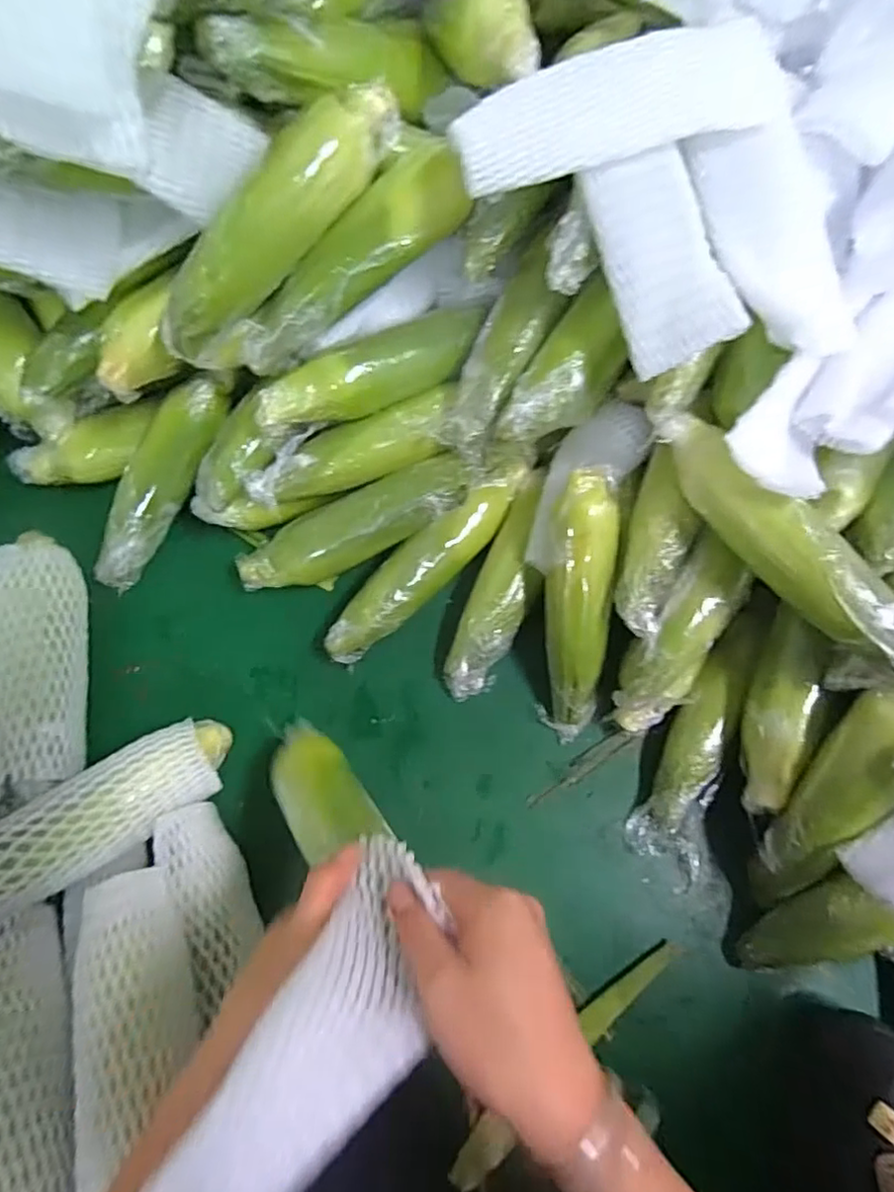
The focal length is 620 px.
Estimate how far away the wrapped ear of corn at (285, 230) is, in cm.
43.6
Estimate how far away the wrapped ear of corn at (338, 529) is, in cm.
55.1
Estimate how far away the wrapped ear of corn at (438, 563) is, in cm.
55.9
